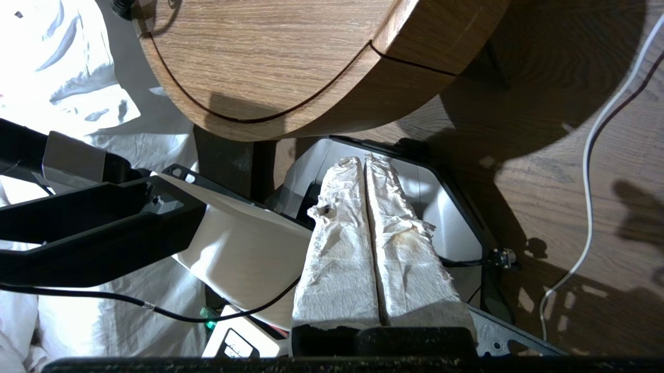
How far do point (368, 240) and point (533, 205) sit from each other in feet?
2.46

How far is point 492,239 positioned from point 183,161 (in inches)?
28.20

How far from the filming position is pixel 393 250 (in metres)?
0.09

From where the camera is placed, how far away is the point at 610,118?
0.61m

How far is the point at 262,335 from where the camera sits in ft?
1.51

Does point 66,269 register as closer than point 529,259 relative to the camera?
Yes

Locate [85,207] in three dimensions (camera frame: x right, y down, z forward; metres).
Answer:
(-0.214, 0.017, 0.288)

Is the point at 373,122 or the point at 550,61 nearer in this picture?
the point at 373,122

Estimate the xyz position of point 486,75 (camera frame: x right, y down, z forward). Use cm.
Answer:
(33.3, -24.2, 71.4)

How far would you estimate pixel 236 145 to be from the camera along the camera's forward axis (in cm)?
97.9

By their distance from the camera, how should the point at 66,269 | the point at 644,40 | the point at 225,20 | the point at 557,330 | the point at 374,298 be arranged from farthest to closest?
1. the point at 557,330
2. the point at 644,40
3. the point at 225,20
4. the point at 66,269
5. the point at 374,298

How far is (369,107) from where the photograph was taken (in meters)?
0.27

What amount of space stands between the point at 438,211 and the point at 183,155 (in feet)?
2.04

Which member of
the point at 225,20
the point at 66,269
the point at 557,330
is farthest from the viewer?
the point at 557,330

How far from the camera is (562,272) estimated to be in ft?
2.31

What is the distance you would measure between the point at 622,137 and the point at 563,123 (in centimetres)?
9.6

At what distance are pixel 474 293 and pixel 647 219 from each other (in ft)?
1.20

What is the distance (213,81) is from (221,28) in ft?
0.16

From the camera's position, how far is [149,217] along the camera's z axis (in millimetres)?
264

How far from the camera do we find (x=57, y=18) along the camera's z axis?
569 mm

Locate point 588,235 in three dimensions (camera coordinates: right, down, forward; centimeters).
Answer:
(51.4, 9.5, 66.2)

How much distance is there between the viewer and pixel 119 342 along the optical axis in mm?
895

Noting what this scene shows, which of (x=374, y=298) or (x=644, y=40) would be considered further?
(x=644, y=40)
